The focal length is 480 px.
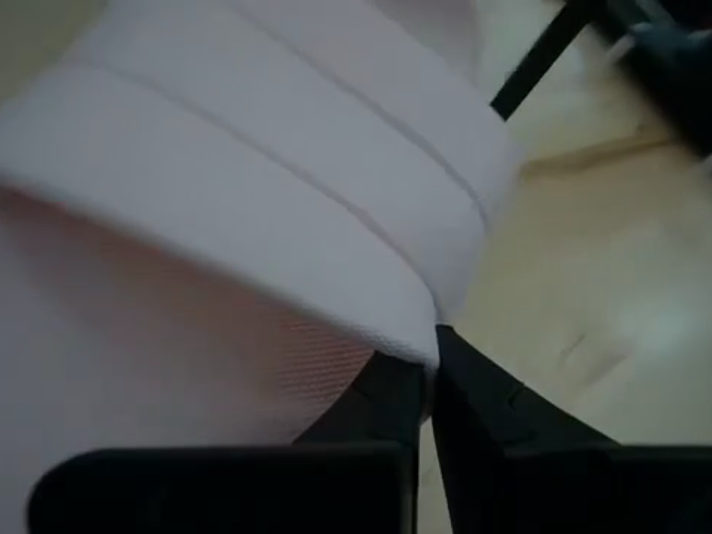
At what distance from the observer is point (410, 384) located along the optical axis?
76mm

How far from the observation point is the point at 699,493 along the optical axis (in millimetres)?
34

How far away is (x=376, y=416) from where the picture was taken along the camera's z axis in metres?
0.065

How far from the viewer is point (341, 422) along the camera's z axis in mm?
64

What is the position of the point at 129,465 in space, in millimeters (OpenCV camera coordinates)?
(-17, 14, 35)

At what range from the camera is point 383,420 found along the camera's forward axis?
6.4 cm

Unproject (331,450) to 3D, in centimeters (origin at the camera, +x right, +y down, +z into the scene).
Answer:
(-0.2, 1.4, 3.5)

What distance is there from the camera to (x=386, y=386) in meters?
0.075

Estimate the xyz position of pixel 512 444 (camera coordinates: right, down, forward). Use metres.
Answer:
(0.019, 0.022, 0.057)

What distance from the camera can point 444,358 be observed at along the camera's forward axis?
8.7 centimetres

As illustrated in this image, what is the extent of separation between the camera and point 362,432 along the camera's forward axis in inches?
2.41

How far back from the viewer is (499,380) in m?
0.076
